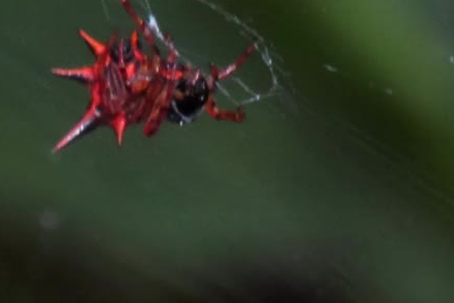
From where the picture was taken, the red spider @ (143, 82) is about 0.069 m away.
